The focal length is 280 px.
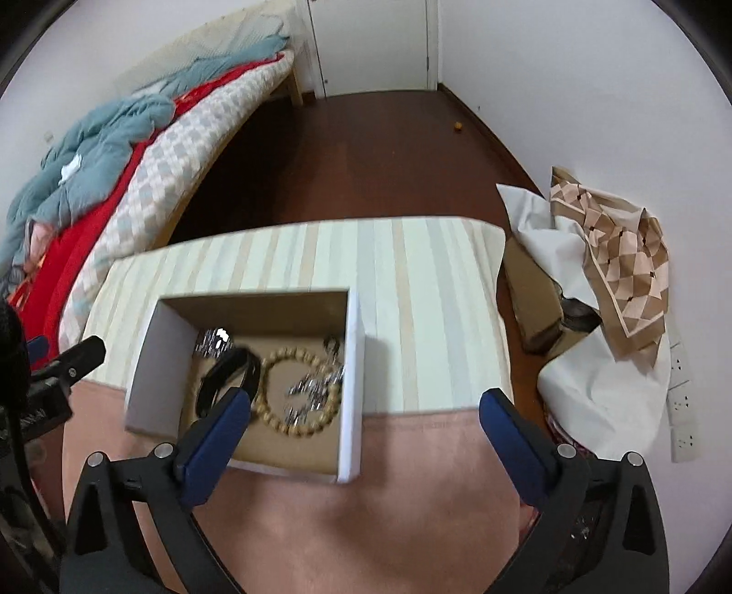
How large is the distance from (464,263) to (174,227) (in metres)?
0.60

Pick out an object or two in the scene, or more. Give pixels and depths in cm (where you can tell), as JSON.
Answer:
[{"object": "patterned brown bag", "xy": [632, 273]}, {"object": "black band", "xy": [229, 366]}, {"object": "beige beaded bracelet", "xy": [293, 352]}, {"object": "wall socket strip", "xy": [682, 402]}, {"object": "open white box", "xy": [355, 389], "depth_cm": 16.4}]

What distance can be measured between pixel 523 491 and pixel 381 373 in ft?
0.54

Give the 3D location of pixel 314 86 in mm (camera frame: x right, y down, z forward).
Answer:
(-380, -1689, 1605)

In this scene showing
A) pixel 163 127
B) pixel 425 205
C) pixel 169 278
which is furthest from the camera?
pixel 425 205

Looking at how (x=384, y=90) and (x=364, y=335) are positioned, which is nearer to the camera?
(x=364, y=335)

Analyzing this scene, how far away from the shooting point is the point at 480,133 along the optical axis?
48.70 inches

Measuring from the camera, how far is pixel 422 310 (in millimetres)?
253

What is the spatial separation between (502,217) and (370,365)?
3.038ft

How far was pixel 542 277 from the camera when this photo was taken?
21.70 inches

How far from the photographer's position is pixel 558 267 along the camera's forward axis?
52.4 cm

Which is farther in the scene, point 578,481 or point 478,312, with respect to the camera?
point 478,312

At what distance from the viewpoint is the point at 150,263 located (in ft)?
1.06

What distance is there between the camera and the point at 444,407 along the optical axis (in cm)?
20.9

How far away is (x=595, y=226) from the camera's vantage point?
518 mm

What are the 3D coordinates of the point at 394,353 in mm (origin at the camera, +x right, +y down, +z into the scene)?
(25, 36, 235)

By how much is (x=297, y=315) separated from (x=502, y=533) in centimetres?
24.4

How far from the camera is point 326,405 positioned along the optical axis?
21.0 cm
